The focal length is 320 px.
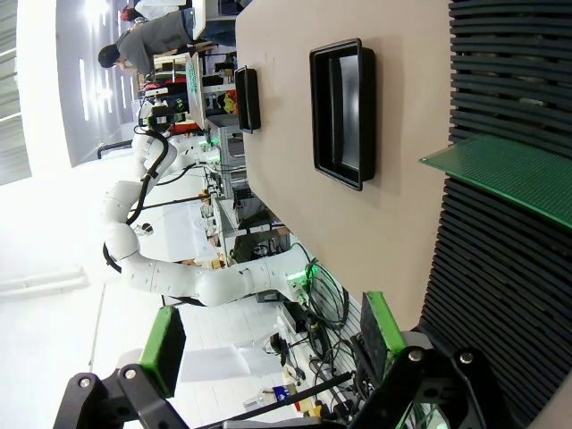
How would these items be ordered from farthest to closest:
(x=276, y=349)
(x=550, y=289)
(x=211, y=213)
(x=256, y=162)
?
(x=211, y=213) > (x=276, y=349) > (x=256, y=162) > (x=550, y=289)

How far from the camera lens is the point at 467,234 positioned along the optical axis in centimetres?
25.8

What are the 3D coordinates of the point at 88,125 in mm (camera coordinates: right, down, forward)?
(-3079, -1478, 4171)

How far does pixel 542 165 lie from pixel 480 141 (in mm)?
63

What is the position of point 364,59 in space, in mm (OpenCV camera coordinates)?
(90, -191, 341)

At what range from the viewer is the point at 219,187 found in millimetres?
2832

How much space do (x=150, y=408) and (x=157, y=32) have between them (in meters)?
2.717

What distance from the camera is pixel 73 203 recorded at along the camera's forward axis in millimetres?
3488

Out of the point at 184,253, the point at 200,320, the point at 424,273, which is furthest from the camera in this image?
the point at 200,320

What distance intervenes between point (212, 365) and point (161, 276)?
0.423 meters

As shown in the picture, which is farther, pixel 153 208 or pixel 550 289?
pixel 153 208

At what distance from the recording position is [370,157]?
39.2 centimetres

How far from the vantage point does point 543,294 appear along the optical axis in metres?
0.185

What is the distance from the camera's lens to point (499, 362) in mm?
229

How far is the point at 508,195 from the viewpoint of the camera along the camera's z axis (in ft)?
0.442

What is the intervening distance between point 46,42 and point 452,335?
448.1cm

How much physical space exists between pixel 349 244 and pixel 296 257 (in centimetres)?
60.4

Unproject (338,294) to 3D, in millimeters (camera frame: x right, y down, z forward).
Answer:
(148, 215, 930)

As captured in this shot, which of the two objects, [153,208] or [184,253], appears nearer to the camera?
[184,253]

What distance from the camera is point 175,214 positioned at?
2782 millimetres

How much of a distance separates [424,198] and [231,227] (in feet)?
9.052

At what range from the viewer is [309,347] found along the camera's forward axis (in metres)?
1.169

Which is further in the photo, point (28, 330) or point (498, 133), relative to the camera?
point (28, 330)
